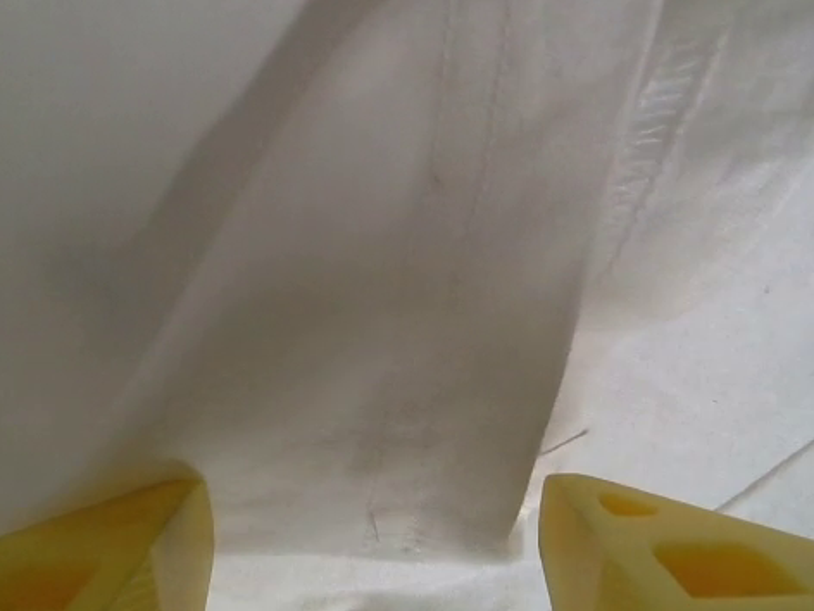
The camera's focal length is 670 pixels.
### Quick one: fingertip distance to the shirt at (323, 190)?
The separation between the fingertips and the shirt at (323, 190) measures 1.8 inches.

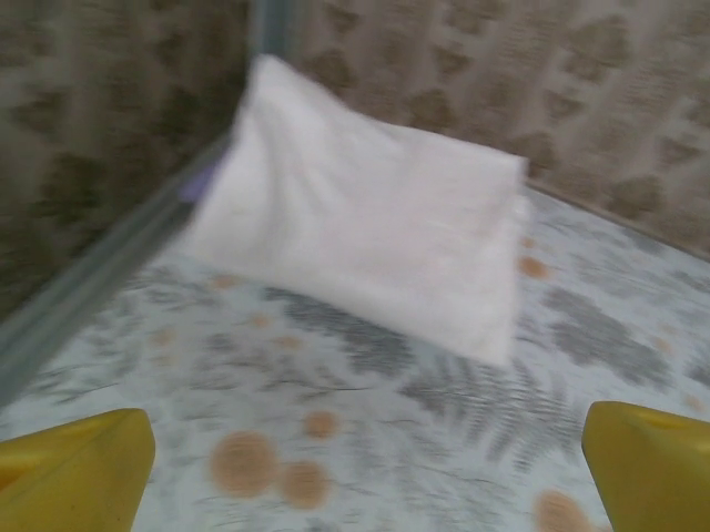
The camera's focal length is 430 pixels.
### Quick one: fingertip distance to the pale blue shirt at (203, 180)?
The separation between the fingertips and the pale blue shirt at (203, 180) measures 13.6 inches.

